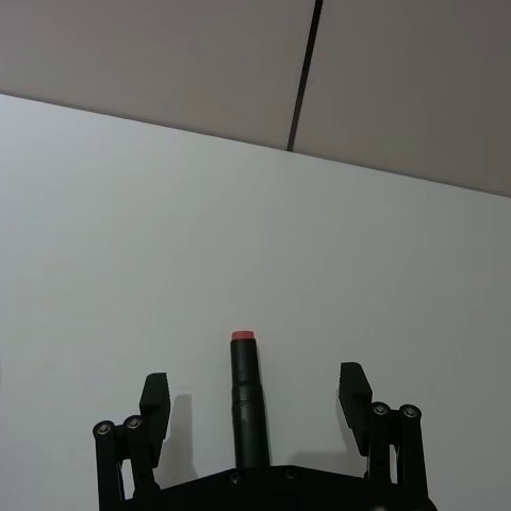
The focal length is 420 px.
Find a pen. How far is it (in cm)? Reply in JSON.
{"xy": [245, 396], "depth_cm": 20.9}
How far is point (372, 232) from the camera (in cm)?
29.1
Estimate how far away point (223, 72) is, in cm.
28.7
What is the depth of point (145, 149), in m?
0.324
